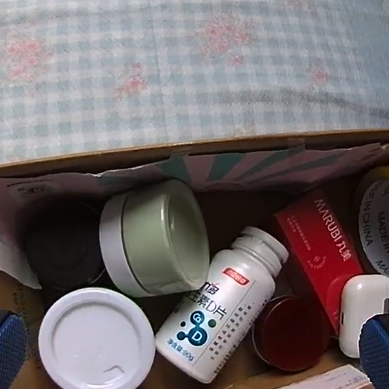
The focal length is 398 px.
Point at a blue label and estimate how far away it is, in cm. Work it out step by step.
Position in the image: (220, 305)
Opposite edges: (202, 285), (253, 322)
Span in the image = √((253 − 202)² + (322 − 285)²) = 63 px
Real span ≈ 4.1 cm
Distance from the camera = focal length × real span ÷ span in the image = 398 × 4.1 ÷ 63 = 25.9 cm
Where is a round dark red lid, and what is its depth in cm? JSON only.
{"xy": [292, 334], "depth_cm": 25.5}
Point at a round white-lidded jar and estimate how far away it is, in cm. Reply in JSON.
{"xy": [95, 345], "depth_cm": 21.5}
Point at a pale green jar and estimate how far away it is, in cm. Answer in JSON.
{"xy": [153, 237], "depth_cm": 21.5}
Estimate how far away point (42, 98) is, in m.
0.29
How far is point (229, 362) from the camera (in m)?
0.28
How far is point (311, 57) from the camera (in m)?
0.34
